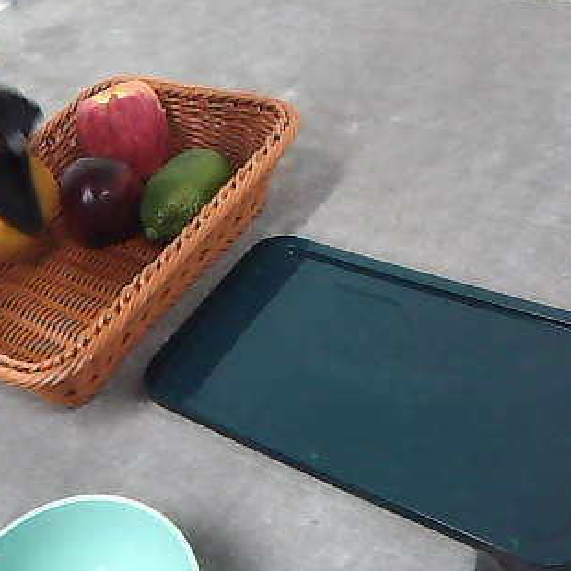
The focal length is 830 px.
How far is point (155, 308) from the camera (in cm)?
53.8
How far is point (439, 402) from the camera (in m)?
0.460
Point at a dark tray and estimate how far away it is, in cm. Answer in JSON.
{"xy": [490, 415], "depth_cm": 44.7}
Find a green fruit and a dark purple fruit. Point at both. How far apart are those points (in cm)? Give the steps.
Green fruit: at (186, 181), depth ~ 55.7 cm
Dark purple fruit: at (102, 186), depth ~ 56.7 cm
Offset across the image ~ 5.8 cm
Depth offset = 56.7 - 55.7 = 1.0 cm
Straight-line distance = sqrt(offset across the image**2 + depth offset**2) = sqrt(5.8**2 + 1.0**2) = 5.9 cm
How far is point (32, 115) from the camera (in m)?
0.467
